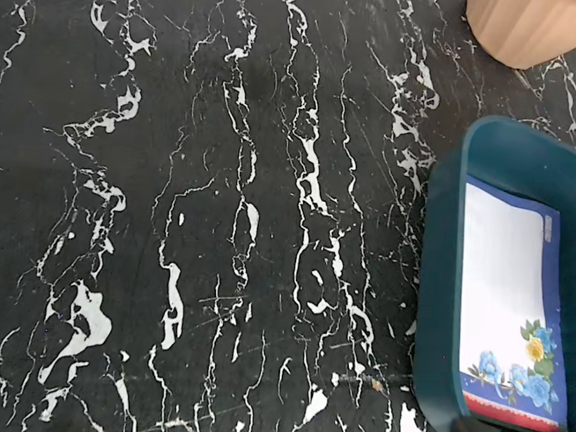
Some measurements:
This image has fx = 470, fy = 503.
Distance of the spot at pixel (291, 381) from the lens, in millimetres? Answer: about 328 mm
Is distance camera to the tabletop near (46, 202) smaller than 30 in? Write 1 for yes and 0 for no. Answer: 1
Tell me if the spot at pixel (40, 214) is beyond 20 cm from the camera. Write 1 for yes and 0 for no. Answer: 1
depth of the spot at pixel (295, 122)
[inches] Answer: about 15.3 in
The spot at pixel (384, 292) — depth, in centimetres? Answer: about 37.4 cm
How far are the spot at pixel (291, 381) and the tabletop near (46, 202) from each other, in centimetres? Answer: about 19.7 cm
